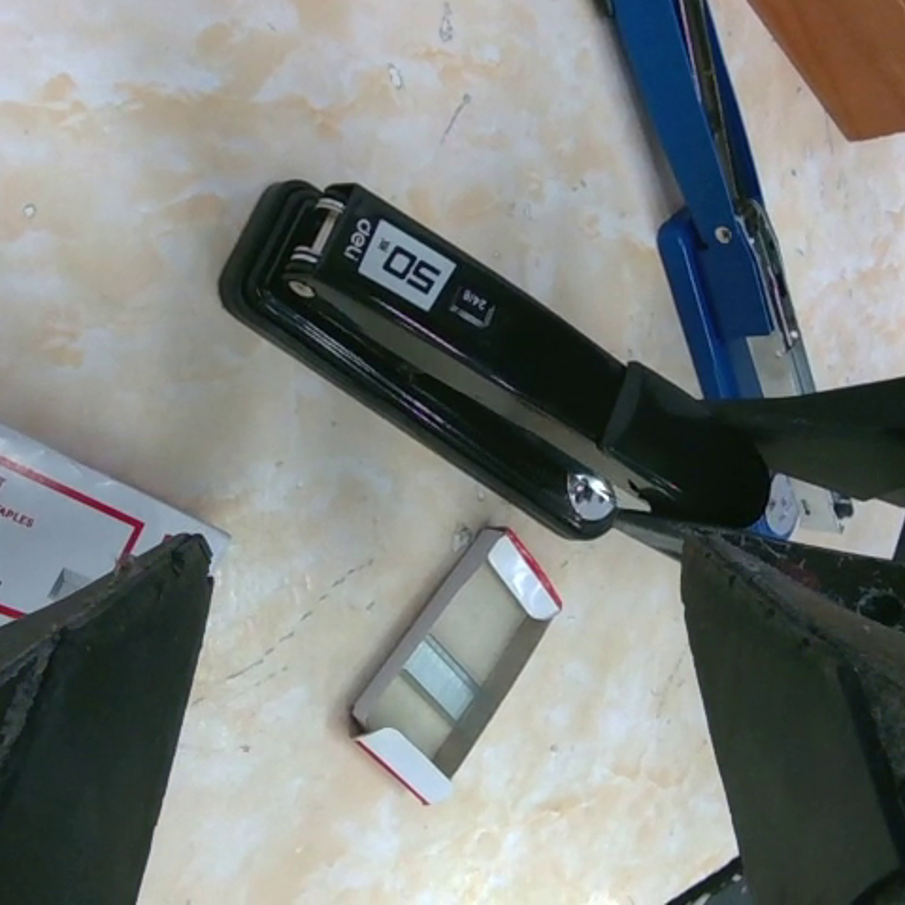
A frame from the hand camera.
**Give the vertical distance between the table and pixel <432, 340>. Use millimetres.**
40 mm

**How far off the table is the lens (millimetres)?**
181 mm

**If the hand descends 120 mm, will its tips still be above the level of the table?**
No

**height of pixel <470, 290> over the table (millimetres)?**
42 mm

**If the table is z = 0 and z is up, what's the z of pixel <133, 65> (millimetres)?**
0 mm

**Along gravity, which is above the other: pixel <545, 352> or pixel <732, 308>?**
Pixel <545, 352>

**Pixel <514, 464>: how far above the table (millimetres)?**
16 mm

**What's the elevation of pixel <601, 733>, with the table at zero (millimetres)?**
0 mm

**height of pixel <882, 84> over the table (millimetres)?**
28 mm

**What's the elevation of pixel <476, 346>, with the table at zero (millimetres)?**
44 mm

